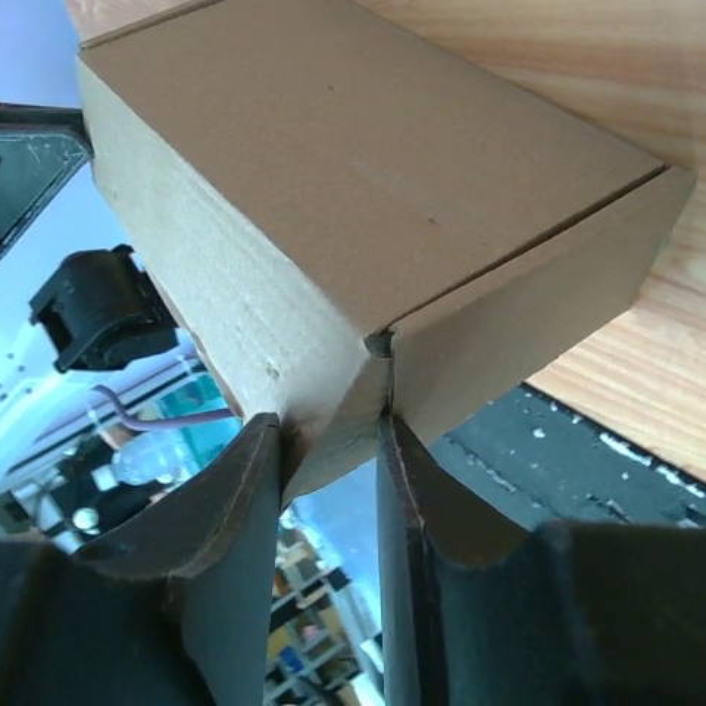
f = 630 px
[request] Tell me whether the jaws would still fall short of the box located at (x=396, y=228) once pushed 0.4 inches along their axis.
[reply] yes
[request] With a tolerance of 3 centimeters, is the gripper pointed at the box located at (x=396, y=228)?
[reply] no
